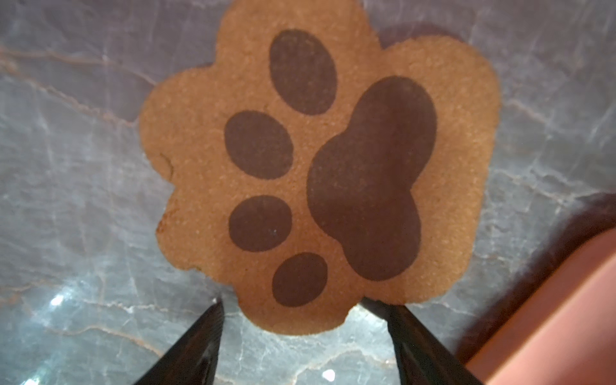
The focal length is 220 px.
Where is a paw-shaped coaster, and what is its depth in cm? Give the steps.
Position in the image: (319, 146)
Opposite edges: (140, 130), (480, 199)
Apparent span = √((480 − 140)² + (199 − 130)²) = 347 px
Actual span ≈ 13.0 cm
Depth = focal length × actual span / apparent span = 220 × 13.0 / 347 = 8.2 cm
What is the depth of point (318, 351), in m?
0.102
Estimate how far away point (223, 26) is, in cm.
7.0
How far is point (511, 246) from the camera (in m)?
0.089
